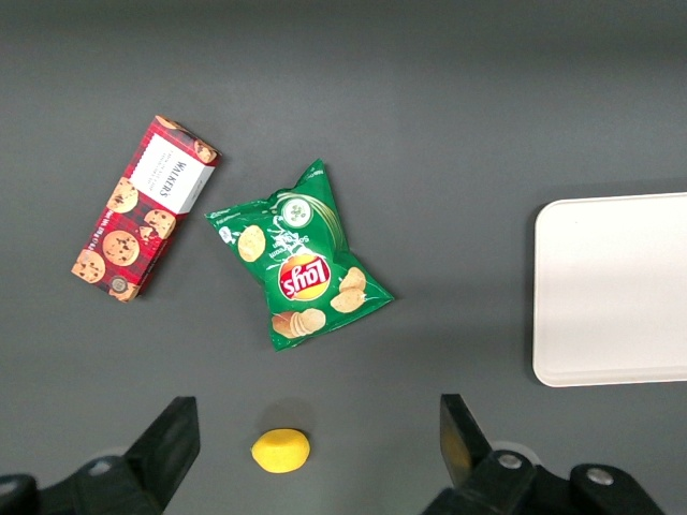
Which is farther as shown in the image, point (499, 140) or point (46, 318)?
point (46, 318)

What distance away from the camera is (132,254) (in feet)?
1.689

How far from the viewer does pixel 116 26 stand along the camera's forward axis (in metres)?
0.503

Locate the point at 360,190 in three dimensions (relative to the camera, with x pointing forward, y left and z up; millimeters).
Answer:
(538, -18, 94)

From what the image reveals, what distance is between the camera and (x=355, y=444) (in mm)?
602

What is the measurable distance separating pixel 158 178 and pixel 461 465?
484 millimetres

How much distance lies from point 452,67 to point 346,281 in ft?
0.971

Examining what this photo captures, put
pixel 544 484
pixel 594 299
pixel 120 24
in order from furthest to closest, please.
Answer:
pixel 594 299 > pixel 120 24 > pixel 544 484

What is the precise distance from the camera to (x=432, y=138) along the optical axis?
527 millimetres

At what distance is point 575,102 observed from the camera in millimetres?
520

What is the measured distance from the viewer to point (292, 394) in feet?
1.935

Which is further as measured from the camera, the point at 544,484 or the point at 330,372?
the point at 330,372

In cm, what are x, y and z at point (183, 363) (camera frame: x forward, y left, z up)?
(58.1, 22.9, -14.0)

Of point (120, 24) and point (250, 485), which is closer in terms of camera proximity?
point (120, 24)

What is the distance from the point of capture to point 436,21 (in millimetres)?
502

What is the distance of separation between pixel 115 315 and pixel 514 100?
1.960 ft

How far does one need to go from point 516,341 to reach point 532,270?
0.333ft

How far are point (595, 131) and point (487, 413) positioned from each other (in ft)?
1.334

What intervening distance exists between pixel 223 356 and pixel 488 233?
1.309ft

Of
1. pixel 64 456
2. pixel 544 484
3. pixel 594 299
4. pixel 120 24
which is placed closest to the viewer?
pixel 544 484

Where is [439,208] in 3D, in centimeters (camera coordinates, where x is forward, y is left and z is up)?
(54.3, -12.1, 7.1)

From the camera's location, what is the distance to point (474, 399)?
0.591m

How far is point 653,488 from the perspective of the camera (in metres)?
0.612
